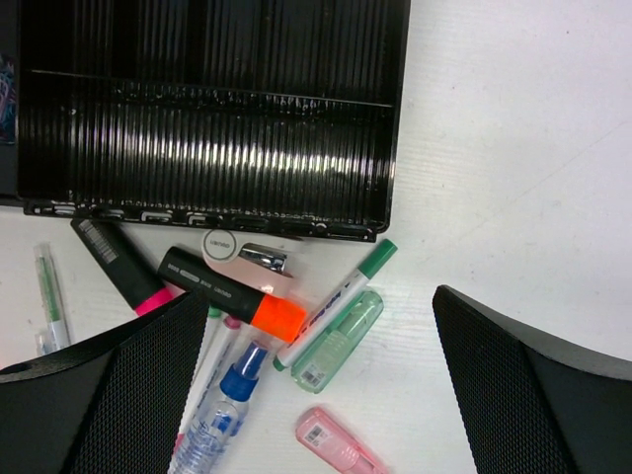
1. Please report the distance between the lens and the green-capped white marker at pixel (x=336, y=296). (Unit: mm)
277 millimetres
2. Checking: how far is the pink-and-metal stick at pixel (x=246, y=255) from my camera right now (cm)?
25.4 centimetres
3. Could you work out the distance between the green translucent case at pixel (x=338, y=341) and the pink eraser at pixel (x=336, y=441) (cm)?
7.6 centimetres
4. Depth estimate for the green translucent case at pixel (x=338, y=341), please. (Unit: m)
0.274 metres
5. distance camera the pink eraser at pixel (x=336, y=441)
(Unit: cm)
28.2 centimetres
